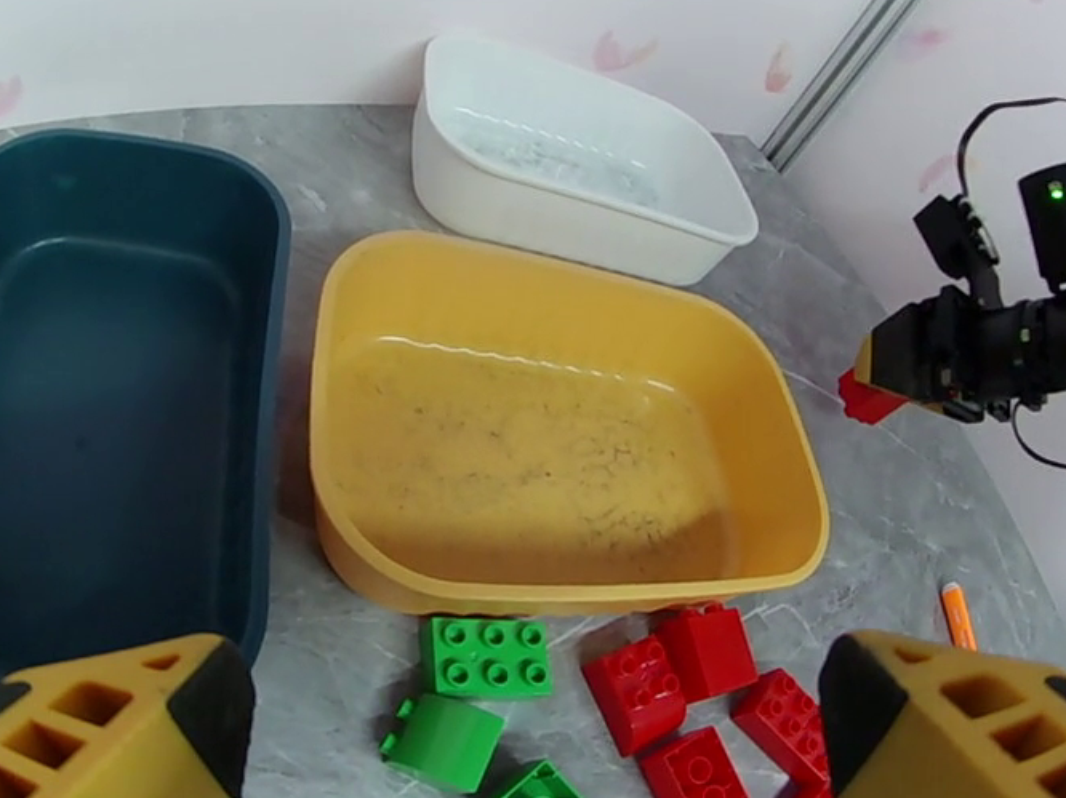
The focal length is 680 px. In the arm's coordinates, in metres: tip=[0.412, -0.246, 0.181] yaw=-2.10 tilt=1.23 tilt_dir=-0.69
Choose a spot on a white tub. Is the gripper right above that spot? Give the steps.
White tub: at (543, 157)
Spot straight below the gripper: (348, 757)
Offset right in the picture ~ 0.076 m
Offset up in the picture ~ 0.411 m
Picture right, in the arm's axes = (cos(yaw), sin(yaw)) = (cos(-2.10), sin(-2.10)) = (-0.505, -0.863)
Picture up, in the arm's axes = (-sin(yaw), cos(yaw)) = (0.863, -0.505)
Move = offset right * picture right + offset up * picture up = 0.076 * (-0.505, -0.863) + 0.411 * (0.863, -0.505) = (0.316, -0.273) m
Target = tip + move = (0.412, -0.246) + (0.316, -0.273) = (0.728, -0.519) m
Distance to move = sqrt(0.316**2 + (-0.273)**2) = 0.418 m
Lined up (within 0.02 m)? 0.418 >= 0.02, so no
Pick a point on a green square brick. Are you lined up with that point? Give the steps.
Green square brick: at (538, 795)
Spot straight below the gripper: (348, 757)
Offset right in the picture ~ 0.070 m
Offset up in the picture ~ -0.010 m
Picture right, in the arm's axes = (cos(yaw), sin(yaw)) = (cos(-2.10), sin(-2.10)) = (-0.505, -0.863)
Picture up, in the arm's axes = (-sin(yaw), cos(yaw)) = (0.863, -0.505)
Move = offset right * picture right + offset up * picture up = 0.070 * (-0.505, -0.863) + (-0.010) * (0.863, -0.505) = (-0.044, -0.055) m
Target = tip + move = (0.412, -0.246) + (-0.044, -0.055) = (0.368, -0.301) m
Distance to move = sqrt((-0.044)**2 + (-0.055)**2) = 0.070 m
Lined up (within 0.02 m)? 0.070 >= 0.02, so no
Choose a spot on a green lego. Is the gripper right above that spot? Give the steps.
Green lego: at (445, 741)
Spot straight below the gripper: (348, 757)
Offset right in the picture ~ 0.029 m
Offset up in the picture ~ 0.009 m
Picture right, in the arm's axes = (cos(yaw), sin(yaw)) = (cos(-2.10), sin(-2.10)) = (-0.505, -0.863)
Picture up, in the arm's axes = (-sin(yaw), cos(yaw)) = (0.863, -0.505)
Move = offset right * picture right + offset up * picture up = 0.029 * (-0.505, -0.863) + 0.009 * (0.863, -0.505) = (-0.007, -0.030) m
Target = tip + move = (0.412, -0.246) + (-0.007, -0.030) = (0.405, -0.276) m
Distance to move = sqrt((-0.007)**2 + (-0.030)**2) = 0.031 m
Lined up (within 0.02 m)? 0.031 >= 0.02, so no
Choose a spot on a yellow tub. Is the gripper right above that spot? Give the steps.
Yellow tub: at (551, 437)
Spot straight below the gripper: (348, 757)
Offset right in the picture ~ 0.082 m
Offset up in the picture ~ 0.167 m
Picture right, in the arm's axes = (cos(yaw), sin(yaw)) = (cos(-2.10), sin(-2.10)) = (-0.505, -0.863)
Picture up, in the arm's axes = (-sin(yaw), cos(yaw)) = (0.863, -0.505)
Move = offset right * picture right + offset up * picture up = 0.082 * (-0.505, -0.863) + 0.167 * (0.863, -0.505) = (0.103, -0.155) m
Target = tip + move = (0.412, -0.246) + (0.103, -0.155) = (0.515, -0.401) m
Distance to move = sqrt(0.103**2 + (-0.155)**2) = 0.186 m
Lined up (within 0.02 m)? 0.186 >= 0.02, so no
